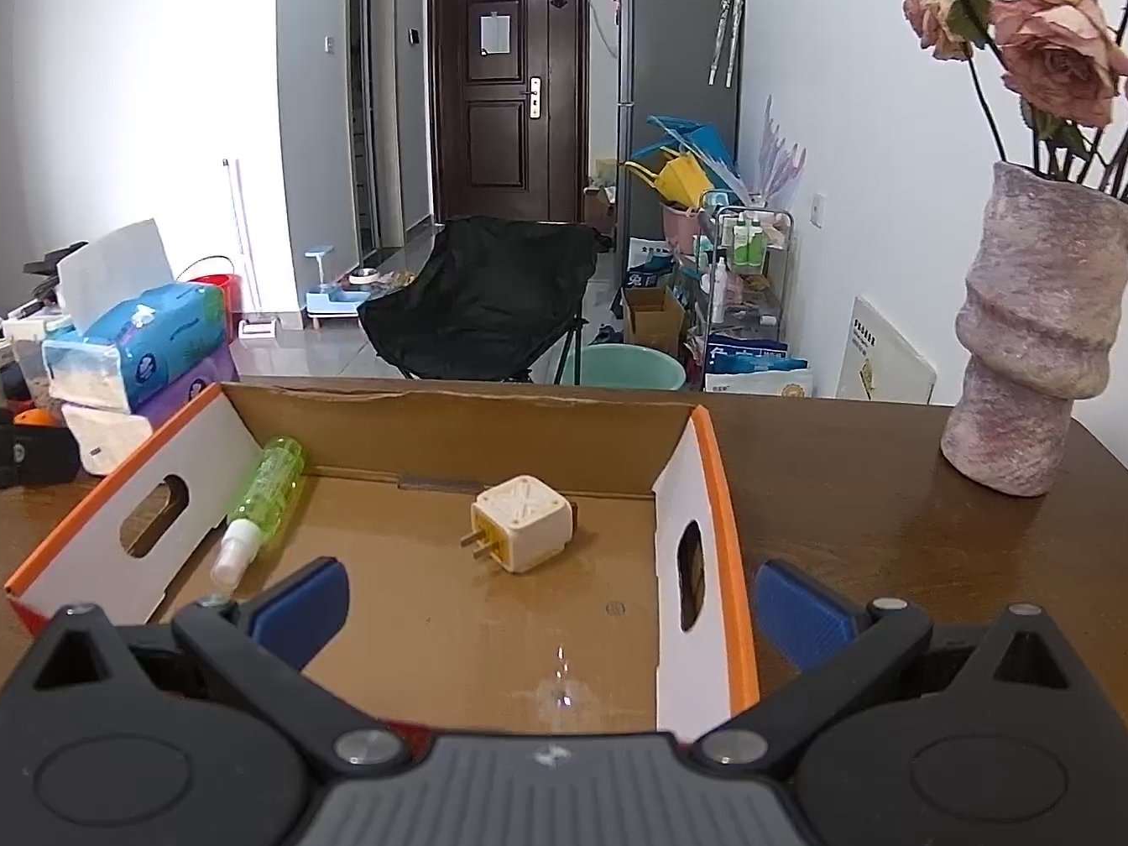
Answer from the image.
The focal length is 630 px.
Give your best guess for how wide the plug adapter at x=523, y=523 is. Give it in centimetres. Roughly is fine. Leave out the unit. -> 5
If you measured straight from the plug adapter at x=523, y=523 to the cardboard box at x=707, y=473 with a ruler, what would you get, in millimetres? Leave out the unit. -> 99
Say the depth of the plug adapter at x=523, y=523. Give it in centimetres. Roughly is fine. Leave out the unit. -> 33
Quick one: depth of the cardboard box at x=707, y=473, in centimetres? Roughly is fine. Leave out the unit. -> 31
